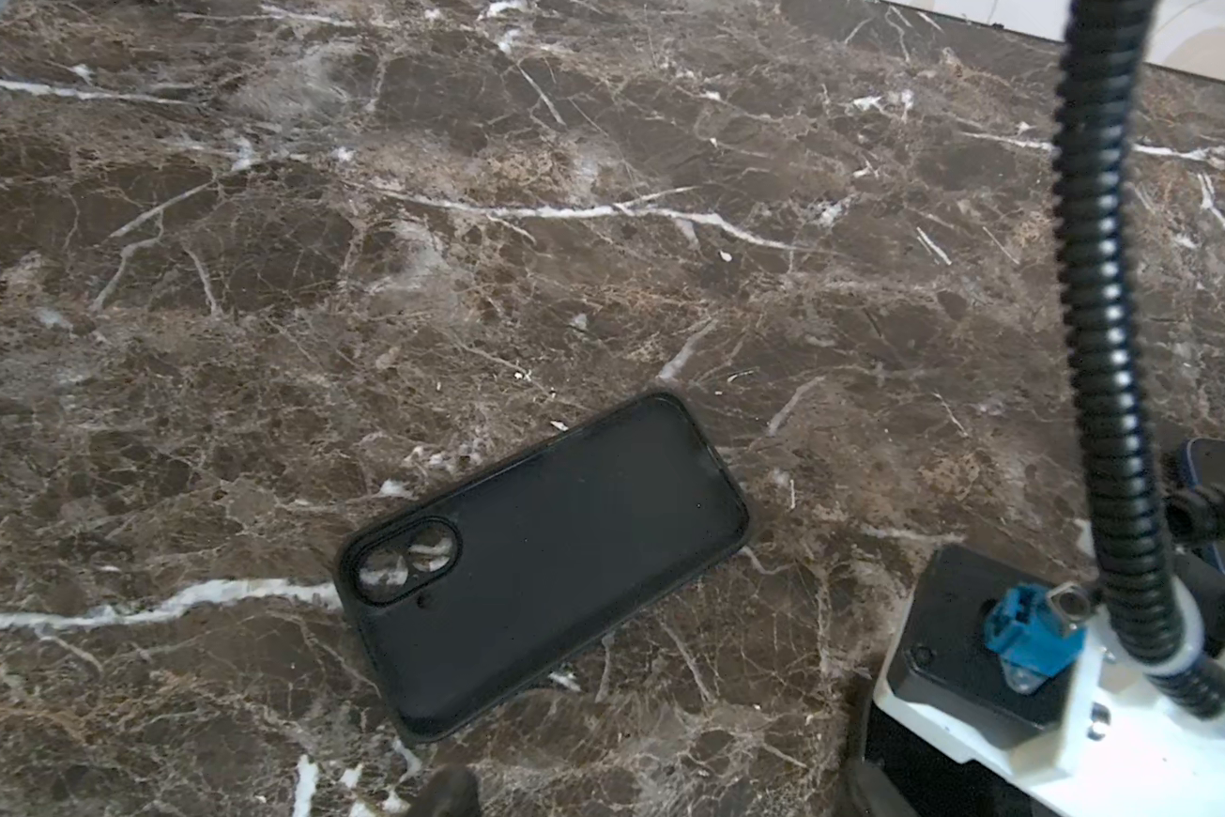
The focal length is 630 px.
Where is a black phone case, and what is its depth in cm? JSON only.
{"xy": [596, 521], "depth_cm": 25.1}
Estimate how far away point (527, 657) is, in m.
0.23
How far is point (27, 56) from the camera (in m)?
0.29
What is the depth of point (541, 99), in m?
0.34
